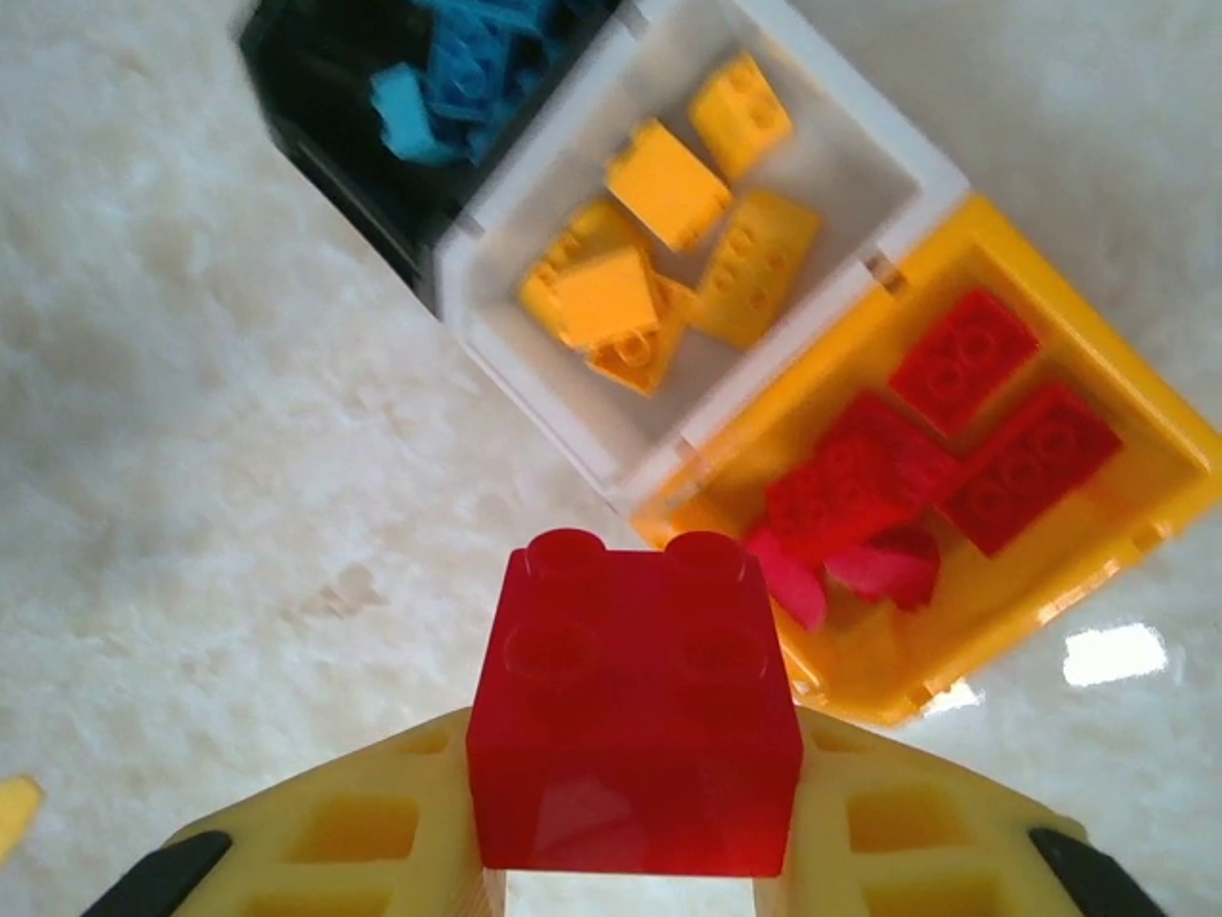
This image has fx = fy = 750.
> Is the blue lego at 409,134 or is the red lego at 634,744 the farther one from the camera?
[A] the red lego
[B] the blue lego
[B]
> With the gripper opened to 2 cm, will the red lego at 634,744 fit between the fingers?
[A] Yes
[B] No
[B]
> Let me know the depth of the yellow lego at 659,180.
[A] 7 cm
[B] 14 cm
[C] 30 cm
[C]
